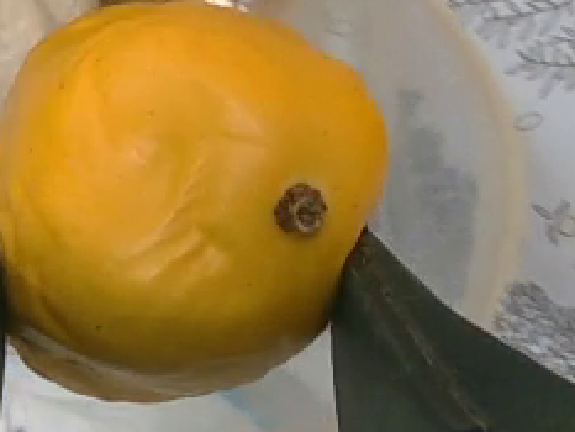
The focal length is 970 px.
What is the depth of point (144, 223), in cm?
12.2
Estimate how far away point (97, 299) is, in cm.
12.4
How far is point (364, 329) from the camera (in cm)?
11.2
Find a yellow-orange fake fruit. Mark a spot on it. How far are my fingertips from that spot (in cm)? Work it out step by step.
Where the fingertips would meet: pixel (176, 254), depth: about 14.9 cm
Yellow-orange fake fruit: pixel (188, 161), depth: about 12.2 cm
Forward = object depth - fingertip depth = 12.2 - 14.9 = -2.7 cm
Right of the fingertips: about 0.2 cm
Down from the fingertips: about -1.5 cm
Straight-line distance = sqrt(forward^2 + right^2 + down^2) = sqrt((-2.7)^2 + 0.2^2 + (-1.5)^2) = 3.1 cm
